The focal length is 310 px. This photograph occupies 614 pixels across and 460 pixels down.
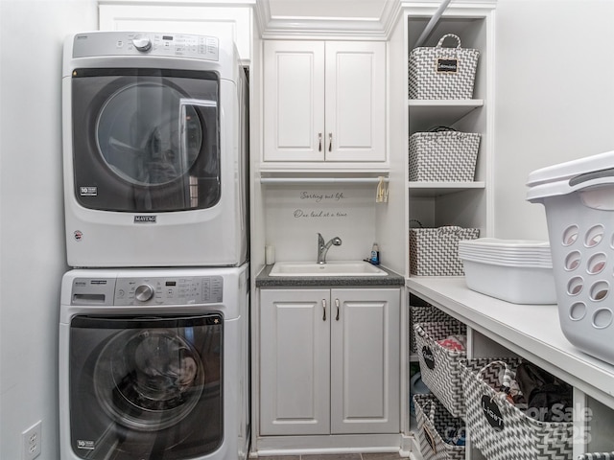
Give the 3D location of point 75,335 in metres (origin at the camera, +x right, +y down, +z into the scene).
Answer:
(-0.96, 0.44, 1.28)

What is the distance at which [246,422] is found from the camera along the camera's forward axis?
1595 mm

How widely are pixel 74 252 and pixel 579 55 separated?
224cm

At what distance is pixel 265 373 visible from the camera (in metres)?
1.68

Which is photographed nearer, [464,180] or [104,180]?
[104,180]

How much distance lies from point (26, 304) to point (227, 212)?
2.78ft

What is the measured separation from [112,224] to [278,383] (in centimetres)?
115

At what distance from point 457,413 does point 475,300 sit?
429 mm

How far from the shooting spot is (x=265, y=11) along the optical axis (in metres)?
1.78

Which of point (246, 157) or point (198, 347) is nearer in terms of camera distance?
point (198, 347)

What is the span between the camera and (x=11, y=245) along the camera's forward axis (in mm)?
1142

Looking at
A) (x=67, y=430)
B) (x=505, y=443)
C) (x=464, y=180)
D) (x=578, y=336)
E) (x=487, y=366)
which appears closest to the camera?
(x=578, y=336)

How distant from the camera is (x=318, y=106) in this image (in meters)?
2.00

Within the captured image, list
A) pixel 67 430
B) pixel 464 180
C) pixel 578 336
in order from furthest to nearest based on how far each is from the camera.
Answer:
1. pixel 464 180
2. pixel 67 430
3. pixel 578 336

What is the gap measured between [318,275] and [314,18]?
1.57m

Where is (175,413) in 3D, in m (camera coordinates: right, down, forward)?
(-0.56, 0.78, 1.31)

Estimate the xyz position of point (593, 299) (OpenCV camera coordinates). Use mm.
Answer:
(561, 136, 603)

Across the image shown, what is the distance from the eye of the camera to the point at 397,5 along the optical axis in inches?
66.6

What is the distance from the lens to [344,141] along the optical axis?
201 centimetres

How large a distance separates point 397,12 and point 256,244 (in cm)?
153

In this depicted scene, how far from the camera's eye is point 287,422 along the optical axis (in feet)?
5.52

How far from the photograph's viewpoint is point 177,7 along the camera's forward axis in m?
1.61

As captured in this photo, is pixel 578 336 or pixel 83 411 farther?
pixel 83 411
